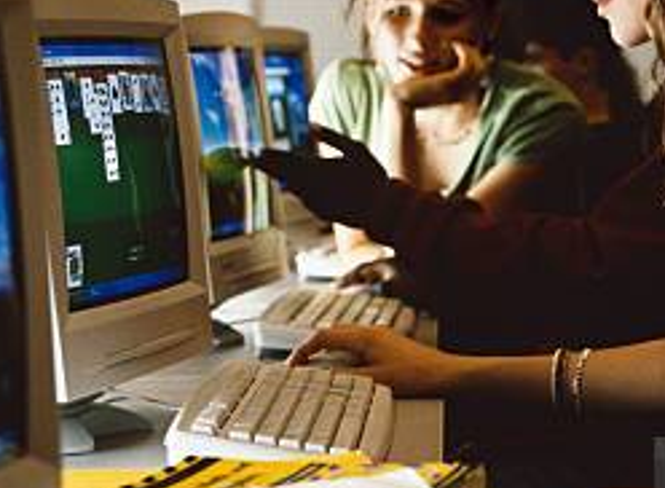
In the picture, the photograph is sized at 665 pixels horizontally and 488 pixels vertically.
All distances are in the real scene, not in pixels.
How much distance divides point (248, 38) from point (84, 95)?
3.01 ft

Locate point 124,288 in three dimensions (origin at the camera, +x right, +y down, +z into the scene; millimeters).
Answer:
(-231, 50, 1933)

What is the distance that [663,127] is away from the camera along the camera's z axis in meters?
2.09

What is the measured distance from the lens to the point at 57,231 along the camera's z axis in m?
1.76

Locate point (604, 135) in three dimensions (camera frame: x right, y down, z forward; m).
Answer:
(0.54, -0.22, 3.37)

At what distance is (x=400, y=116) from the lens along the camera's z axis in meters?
3.80

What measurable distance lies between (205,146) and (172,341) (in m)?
0.51

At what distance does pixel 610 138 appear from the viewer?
131 inches

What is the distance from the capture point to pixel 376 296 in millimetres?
2948

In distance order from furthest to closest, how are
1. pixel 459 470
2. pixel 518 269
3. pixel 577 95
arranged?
pixel 577 95
pixel 518 269
pixel 459 470

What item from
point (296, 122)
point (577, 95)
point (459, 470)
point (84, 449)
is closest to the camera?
point (459, 470)

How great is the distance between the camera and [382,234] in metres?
2.50

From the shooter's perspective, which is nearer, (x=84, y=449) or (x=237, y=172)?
(x=84, y=449)

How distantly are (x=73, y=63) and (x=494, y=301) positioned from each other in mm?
1193

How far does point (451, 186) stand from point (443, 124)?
15 cm

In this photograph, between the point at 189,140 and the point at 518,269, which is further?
the point at 518,269

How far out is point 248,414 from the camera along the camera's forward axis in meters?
1.77

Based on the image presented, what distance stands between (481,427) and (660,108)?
0.50 m

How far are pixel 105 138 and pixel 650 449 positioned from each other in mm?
869

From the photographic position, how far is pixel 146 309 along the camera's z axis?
1944 mm

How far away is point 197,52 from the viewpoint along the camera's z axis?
249 centimetres

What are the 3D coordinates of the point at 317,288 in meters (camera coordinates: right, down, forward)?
(-0.03, 0.08, 3.00)

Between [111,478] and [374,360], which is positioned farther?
[374,360]
